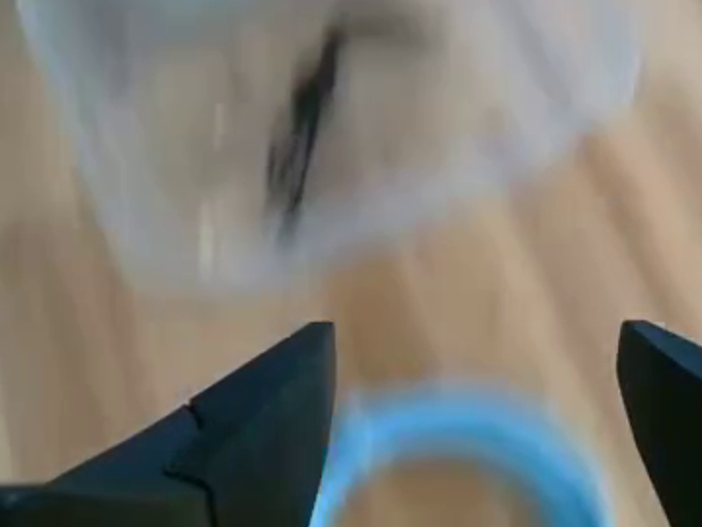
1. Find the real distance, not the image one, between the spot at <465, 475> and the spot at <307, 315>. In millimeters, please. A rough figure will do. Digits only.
92
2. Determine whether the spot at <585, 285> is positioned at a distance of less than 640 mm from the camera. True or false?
True
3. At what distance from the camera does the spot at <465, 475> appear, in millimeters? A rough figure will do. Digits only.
257
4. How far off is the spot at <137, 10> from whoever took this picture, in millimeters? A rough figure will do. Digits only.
308
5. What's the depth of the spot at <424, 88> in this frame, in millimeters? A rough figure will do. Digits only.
301
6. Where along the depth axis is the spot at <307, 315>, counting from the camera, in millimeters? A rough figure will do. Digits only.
272
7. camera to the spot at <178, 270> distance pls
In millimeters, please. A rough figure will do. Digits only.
277
